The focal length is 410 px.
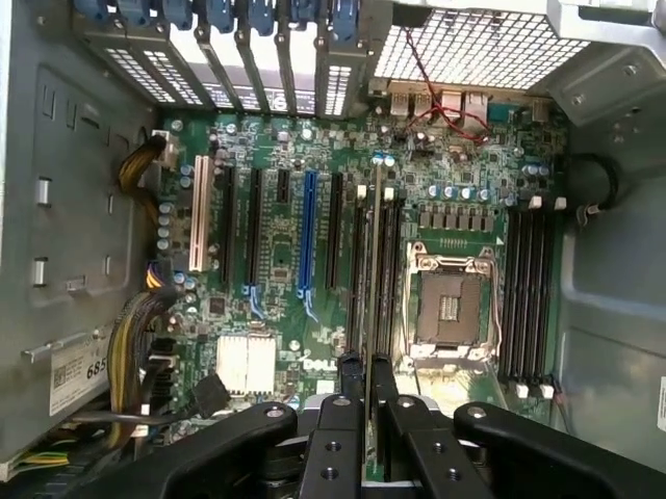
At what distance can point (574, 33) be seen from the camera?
192 millimetres

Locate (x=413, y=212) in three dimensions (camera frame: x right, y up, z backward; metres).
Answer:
(0.065, 0.033, -0.326)

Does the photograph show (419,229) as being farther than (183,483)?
Yes

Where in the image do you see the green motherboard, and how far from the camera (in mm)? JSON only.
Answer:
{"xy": [281, 250], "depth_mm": 322}

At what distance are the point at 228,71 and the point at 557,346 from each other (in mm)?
320

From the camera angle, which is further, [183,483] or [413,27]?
[413,27]

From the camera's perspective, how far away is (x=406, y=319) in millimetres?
324

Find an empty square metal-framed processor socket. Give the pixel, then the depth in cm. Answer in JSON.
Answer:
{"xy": [450, 307], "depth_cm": 32.7}

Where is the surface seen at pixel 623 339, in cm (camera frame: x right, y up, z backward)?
(19.0, -5.5, -26.3)

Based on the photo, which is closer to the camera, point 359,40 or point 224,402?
point 359,40

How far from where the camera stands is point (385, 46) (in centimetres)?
24.3

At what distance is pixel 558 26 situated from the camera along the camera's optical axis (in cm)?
18.9

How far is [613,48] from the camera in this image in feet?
0.70

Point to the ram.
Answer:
(373, 276)

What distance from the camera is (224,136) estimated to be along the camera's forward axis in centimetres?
31.8

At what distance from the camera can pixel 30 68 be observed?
18.0 cm

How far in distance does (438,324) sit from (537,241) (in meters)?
0.10

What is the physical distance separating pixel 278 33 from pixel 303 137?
0.12m

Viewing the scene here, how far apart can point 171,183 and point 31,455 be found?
20.0cm

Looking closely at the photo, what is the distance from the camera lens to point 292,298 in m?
0.32
